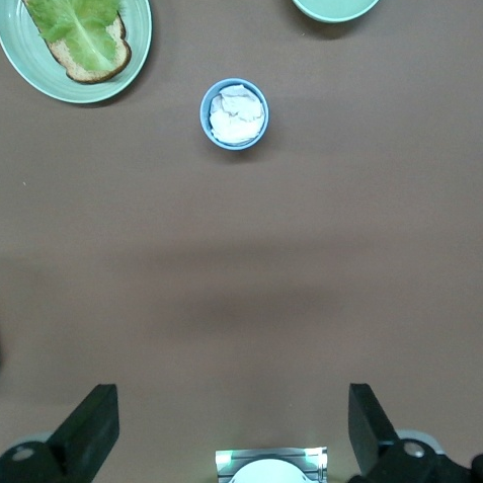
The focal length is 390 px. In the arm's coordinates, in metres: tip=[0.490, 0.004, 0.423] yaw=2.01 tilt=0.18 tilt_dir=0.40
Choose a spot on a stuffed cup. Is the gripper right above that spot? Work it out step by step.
Stuffed cup: at (235, 114)
Going straight down, the gripper lands at: (254, 209)
Error right in the image: about -0.018 m
Error up in the image: about 0.130 m
Image right, in the arm's axes = (cos(yaw), sin(yaw)) = (cos(2.01), sin(2.01)) = (-0.425, 0.905)
Image up, in the arm's axes = (-sin(yaw), cos(yaw)) = (-0.905, -0.425)
Move = error right * image right + error up * image up = -0.018 * (-0.425, 0.905) + 0.130 * (-0.905, -0.425) = (-0.110, -0.072) m
Goal = tip + move = (0.490, 0.004) + (-0.110, -0.072) = (0.380, -0.068) m
Distance to move = sqrt((-0.110)^2 + (-0.072)^2) = 0.131 m
Lined up (within 0.02 m)? 0.131 >= 0.02, so no
